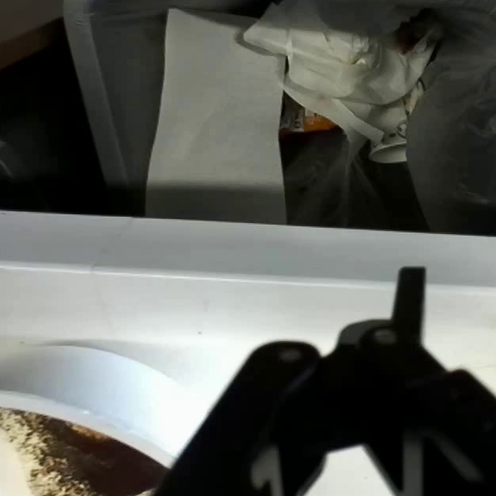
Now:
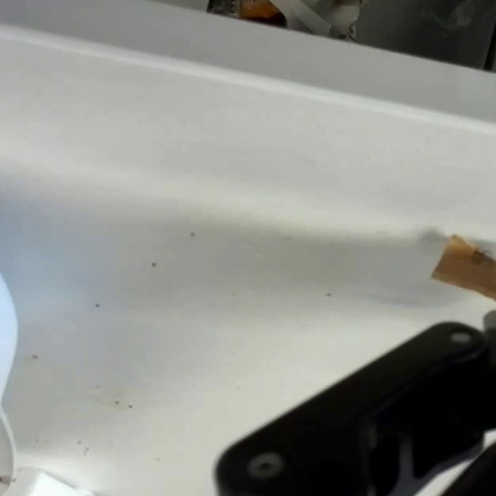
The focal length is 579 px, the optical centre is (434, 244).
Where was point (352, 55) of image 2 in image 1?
[429, 246]
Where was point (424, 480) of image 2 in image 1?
on the gripper
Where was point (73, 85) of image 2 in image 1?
[259, 301]
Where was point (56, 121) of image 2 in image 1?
[247, 322]
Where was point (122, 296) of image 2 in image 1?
hidden
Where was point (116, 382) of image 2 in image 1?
hidden
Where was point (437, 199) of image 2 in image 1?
out of view
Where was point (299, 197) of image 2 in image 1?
hidden
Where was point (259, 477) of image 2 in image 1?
on the gripper
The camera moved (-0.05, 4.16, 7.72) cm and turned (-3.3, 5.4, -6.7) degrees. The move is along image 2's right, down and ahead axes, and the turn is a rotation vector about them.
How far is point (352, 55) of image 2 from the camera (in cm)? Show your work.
Same point in image 1: (429, 246)
Lens distortion: small
Without the rotation = (429, 246) rotated by (3.3, -5.4, 6.7) degrees = (376, 209)
Parallax in y = 209 - 55 = 154 px
Pixels from centre = 209 - 244 = -35 px
Depth = (focal length · move down - pixels from centre · move ahead) / parallax = (579 · 4.16 - (-35) · 7.72) / 154 = (2408.64 - (-270.2)) / 154 = 2678.84 / 154 = 17.4 cm
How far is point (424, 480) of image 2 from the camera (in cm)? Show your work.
Same point in image 1: it moves with the camera, so can't triangulate
Depth by eye ≈ 11.3 cm
